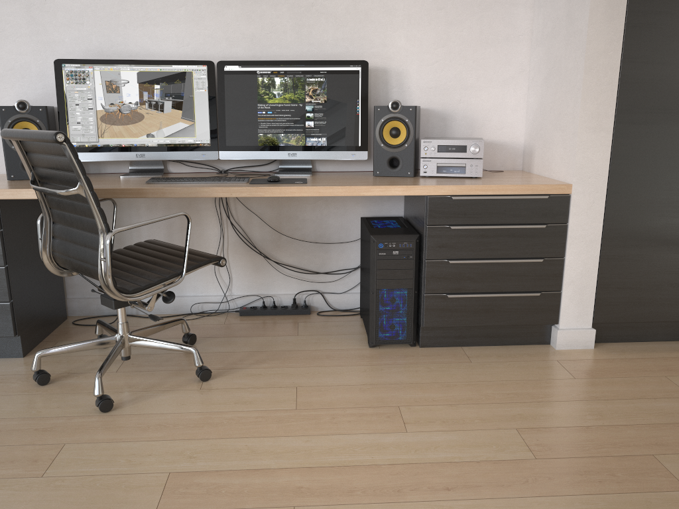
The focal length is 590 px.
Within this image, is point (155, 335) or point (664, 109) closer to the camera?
point (664, 109)

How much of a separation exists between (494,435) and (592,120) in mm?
1363

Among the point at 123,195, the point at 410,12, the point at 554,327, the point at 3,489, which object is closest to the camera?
the point at 3,489

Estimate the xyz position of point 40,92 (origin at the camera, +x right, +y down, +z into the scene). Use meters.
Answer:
(-1.45, -0.78, 2.85)

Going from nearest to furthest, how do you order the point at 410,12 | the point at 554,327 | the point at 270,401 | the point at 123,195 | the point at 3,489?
the point at 3,489 < the point at 270,401 < the point at 123,195 < the point at 554,327 < the point at 410,12

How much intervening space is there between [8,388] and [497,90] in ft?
8.48

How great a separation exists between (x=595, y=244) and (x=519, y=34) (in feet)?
3.71

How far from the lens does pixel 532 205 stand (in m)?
2.52

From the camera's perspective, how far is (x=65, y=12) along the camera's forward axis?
2.77 metres

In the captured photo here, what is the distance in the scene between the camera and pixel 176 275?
2240mm

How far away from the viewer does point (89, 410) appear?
2132 mm

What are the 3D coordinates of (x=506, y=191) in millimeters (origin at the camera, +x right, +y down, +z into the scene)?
(708, -266, 2495)

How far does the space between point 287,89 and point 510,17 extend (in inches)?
45.6

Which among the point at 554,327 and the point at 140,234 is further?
the point at 140,234

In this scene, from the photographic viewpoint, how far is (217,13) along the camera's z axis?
9.22 ft

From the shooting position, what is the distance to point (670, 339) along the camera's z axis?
276 centimetres

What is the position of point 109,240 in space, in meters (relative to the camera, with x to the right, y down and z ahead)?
(-0.78, -0.05, 1.98)

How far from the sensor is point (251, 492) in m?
1.68

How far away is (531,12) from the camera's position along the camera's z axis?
290cm

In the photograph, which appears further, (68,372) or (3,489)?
(68,372)

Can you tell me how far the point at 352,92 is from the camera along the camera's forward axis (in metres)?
2.78

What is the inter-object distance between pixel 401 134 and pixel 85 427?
1790 mm

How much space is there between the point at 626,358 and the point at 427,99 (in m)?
1.54
